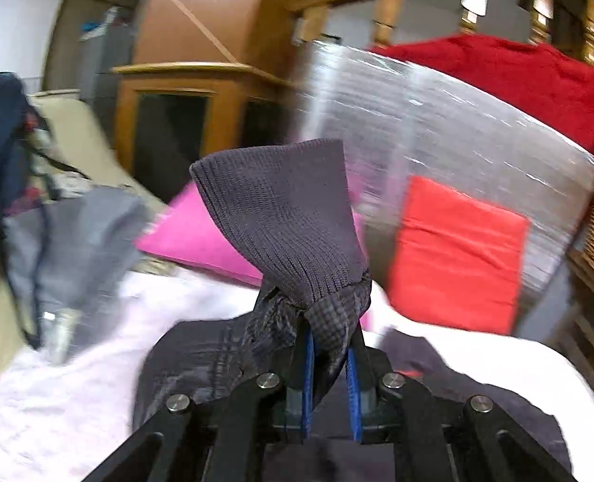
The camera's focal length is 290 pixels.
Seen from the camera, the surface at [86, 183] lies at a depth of 19 in.
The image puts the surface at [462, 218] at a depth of 28 in.
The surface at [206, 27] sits 22 in from the camera.
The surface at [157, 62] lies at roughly 24 in from the camera.
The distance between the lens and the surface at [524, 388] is 16 in.
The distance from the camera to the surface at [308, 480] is 9 in.
